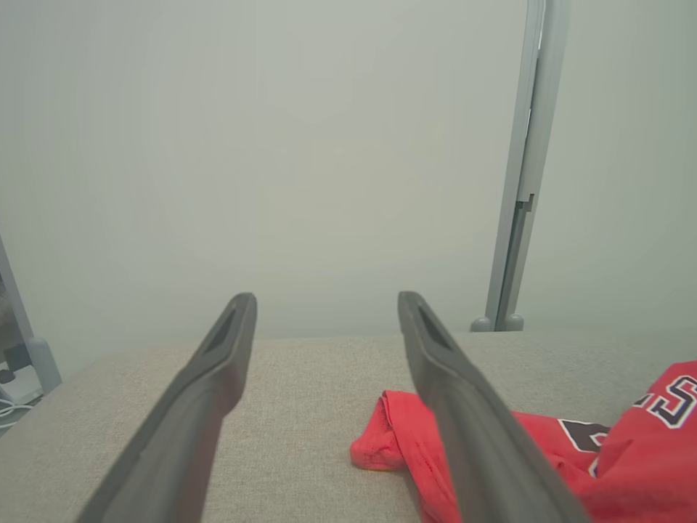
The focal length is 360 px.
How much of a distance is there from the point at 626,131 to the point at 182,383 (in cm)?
86.5

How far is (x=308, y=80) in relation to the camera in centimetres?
60.7

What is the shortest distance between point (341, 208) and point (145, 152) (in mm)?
360

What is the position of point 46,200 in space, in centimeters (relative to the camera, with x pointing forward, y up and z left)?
(61.3, 11.2, 55.0)

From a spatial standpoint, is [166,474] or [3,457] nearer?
[166,474]

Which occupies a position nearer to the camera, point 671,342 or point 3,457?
point 3,457

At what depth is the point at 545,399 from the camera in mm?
335

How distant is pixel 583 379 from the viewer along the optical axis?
1.201ft

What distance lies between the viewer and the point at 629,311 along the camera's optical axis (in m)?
0.799

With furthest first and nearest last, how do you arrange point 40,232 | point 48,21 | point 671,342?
1. point 40,232
2. point 48,21
3. point 671,342

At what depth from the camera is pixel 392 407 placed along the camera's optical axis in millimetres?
295

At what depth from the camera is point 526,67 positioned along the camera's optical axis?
63.6 cm

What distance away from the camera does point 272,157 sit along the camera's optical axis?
638mm

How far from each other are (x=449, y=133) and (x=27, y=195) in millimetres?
772

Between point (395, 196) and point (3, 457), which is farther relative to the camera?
point (395, 196)

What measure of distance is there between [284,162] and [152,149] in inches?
9.12

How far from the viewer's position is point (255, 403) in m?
0.331

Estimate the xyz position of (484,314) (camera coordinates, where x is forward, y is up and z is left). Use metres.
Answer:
(0.782, -0.116, -0.295)

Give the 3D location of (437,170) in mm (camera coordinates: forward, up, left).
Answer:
(675, 168, -164)

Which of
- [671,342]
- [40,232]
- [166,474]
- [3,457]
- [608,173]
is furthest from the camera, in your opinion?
[608,173]

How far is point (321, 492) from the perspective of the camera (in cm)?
24.1

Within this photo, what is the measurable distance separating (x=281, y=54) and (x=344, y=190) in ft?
0.810
